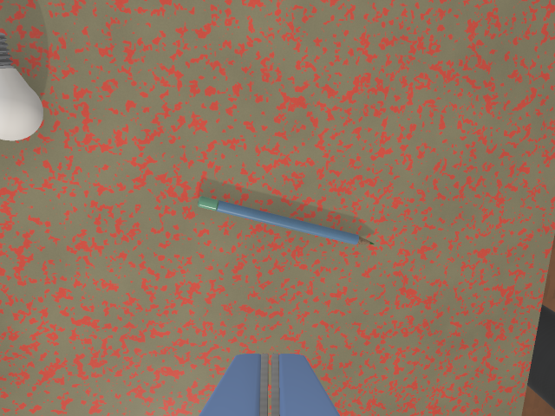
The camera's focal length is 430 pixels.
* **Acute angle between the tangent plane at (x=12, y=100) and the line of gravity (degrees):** 56
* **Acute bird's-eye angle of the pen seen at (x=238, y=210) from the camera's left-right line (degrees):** 17
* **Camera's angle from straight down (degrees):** 18
